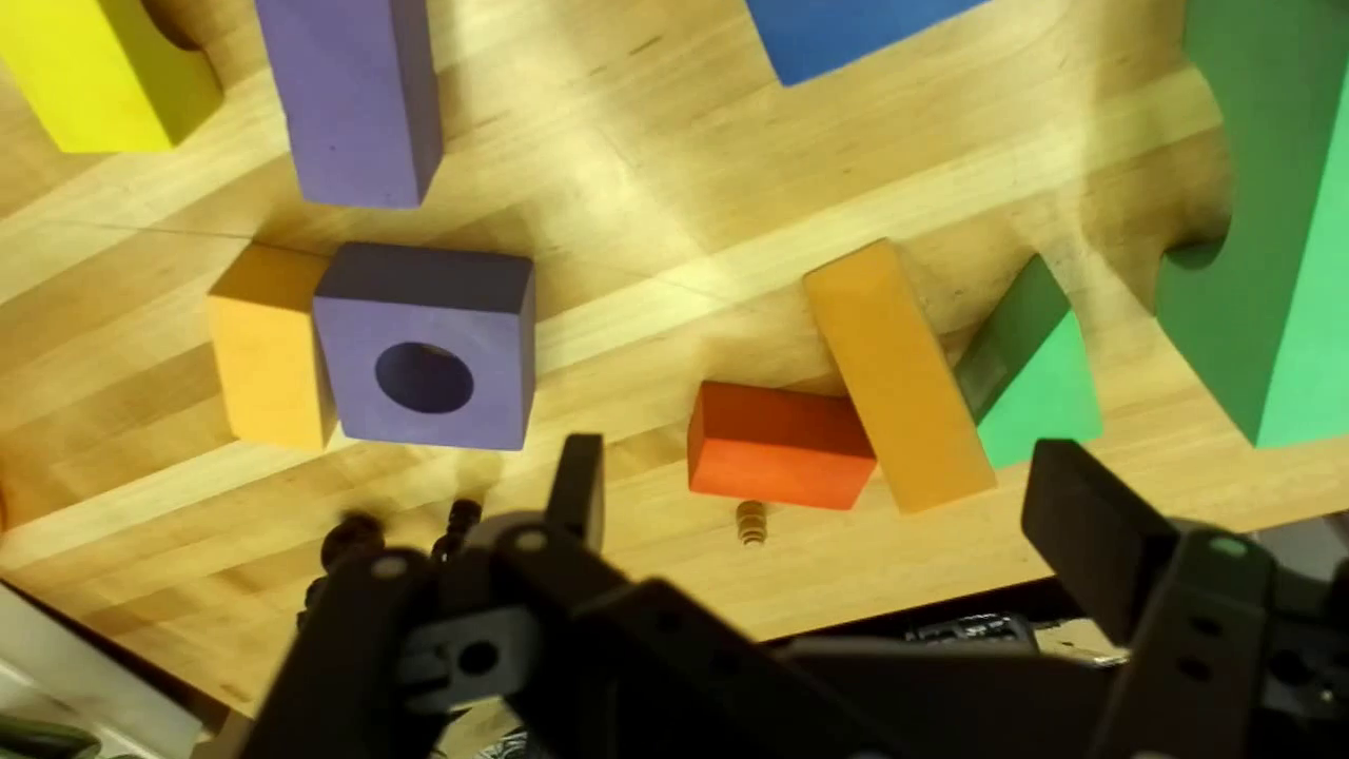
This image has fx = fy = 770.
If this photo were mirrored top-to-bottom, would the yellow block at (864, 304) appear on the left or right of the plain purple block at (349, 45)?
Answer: right
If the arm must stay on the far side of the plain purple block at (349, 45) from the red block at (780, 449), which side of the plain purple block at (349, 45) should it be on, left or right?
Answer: left
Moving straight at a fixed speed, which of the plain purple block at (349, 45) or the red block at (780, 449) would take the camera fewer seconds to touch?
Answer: the plain purple block
